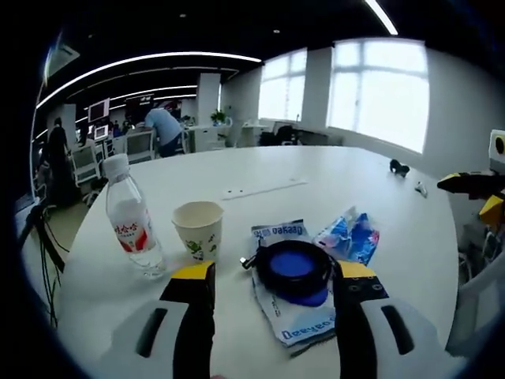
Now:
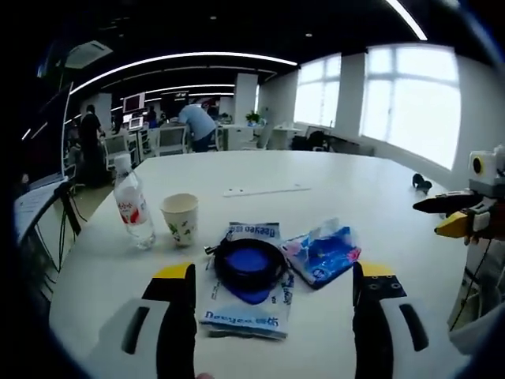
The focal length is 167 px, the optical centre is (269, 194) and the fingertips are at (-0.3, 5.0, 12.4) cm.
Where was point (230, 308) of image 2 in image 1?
[301, 318]
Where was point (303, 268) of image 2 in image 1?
[346, 258]
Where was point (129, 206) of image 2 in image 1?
[132, 228]
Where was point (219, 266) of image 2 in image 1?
[266, 278]
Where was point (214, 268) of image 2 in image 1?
[260, 282]
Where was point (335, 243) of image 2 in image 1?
[359, 230]
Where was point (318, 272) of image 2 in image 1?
[359, 259]
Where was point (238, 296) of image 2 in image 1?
[300, 303]
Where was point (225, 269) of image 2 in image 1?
[274, 279]
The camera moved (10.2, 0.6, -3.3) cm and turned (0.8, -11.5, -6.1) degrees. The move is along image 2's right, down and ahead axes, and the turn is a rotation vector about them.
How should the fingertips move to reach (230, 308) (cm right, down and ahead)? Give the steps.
Same point in image 1: (301, 318)
Lens distortion: too large to triangulate
Depth by eye ≈ 17.8 cm
Right of the camera ≈ -5.1 cm
Down from the camera ≈ 14.9 cm
Offset = (right, down, depth) − fingertips = (-5.1, 14.9, 17.8) − (-0.3, 5.0, 12.4) = (-4.8, 9.9, 5.4) cm
Between the fingers? no
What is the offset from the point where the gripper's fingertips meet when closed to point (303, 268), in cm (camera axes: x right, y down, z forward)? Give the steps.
Same point in image 1: (346, 258)
Lens distortion: too large to triangulate
Depth by eye ≈ 23.3 cm
Right of the camera ≈ 5.2 cm
Down from the camera ≈ 11.1 cm
Offset = (right, down, depth) − fingertips = (5.2, 11.1, 23.3) − (-0.3, 5.0, 12.4) = (5.5, 6.1, 10.9) cm
Between the fingers? no
